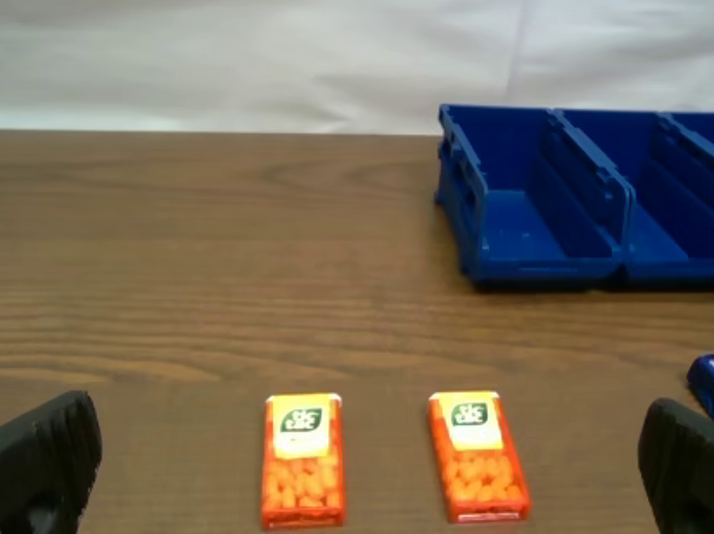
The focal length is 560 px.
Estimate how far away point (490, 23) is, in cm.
54.3
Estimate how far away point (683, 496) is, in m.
0.078
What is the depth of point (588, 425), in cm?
30.0
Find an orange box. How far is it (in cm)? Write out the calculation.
Position in the image: (476, 448)
Edges: (439, 464), (514, 449)
Size in the image = sqrt((514 - 439)^2 + (464 - 449)^2) = 76 px
True size ≈ 3.7 cm
Distance = focal length * true size / size in the image = 560 * 3.7 / 76 = 27.3 cm
